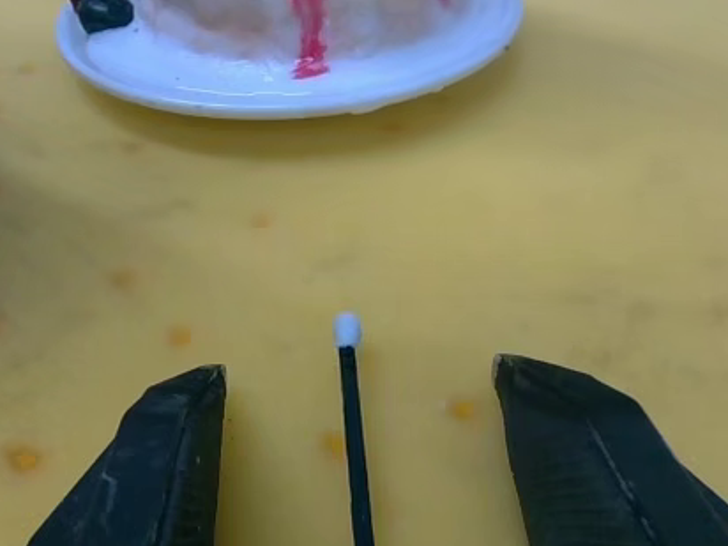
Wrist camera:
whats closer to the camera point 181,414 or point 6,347 Point 181,414 is closer to the camera.
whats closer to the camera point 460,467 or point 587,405 I'd say point 587,405.
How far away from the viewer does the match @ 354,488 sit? The depth is 9 centimeters.
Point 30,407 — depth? Its depth is about 11 centimeters.
